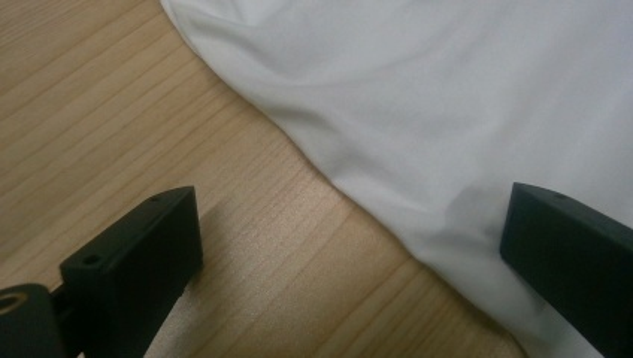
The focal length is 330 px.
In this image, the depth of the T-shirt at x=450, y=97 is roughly 117 millimeters.
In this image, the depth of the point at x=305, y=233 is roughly 102 millimeters.
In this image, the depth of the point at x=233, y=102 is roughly 118 millimeters.
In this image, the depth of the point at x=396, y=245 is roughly 101 millimeters.
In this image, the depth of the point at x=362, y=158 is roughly 108 millimeters.
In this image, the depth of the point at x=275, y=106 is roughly 116 millimeters.
